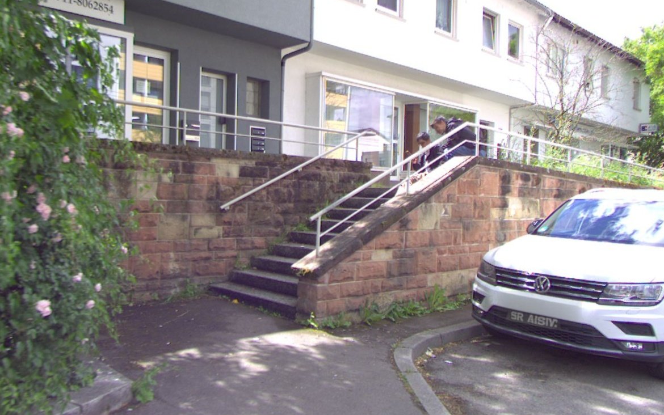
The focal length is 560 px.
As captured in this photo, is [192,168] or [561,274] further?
[192,168]

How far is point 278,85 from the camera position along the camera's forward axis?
1265cm

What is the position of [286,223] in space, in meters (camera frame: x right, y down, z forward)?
(-0.66, 0.22, 7.98)

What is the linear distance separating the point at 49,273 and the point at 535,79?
20.0 m

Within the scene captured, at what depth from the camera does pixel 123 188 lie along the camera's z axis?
20.4 feet

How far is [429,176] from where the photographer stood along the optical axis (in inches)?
290

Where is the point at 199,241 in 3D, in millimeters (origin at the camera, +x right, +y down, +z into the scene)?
(-1678, 409, 6962)

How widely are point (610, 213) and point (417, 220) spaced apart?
236cm

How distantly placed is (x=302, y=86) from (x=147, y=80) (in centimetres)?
364

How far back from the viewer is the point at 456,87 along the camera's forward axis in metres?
18.3

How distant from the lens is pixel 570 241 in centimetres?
585

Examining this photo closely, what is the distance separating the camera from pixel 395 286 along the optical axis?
21.5 ft

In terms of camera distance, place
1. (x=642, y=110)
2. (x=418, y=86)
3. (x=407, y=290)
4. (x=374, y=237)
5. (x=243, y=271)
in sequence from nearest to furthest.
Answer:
(x=374, y=237), (x=407, y=290), (x=243, y=271), (x=418, y=86), (x=642, y=110)

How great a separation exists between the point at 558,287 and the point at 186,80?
26.2 ft

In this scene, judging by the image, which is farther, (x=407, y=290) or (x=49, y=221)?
(x=407, y=290)

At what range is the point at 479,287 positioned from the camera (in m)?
5.96

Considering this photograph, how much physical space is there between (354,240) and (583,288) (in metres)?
2.13

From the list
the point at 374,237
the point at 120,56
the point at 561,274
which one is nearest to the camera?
the point at 120,56

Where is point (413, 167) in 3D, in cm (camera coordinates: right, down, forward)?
(95, -46, 692)

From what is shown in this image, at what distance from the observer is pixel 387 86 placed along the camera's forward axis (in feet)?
48.8

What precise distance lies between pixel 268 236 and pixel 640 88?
27.1m

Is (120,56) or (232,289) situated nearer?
(120,56)

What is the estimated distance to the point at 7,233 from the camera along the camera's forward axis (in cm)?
274
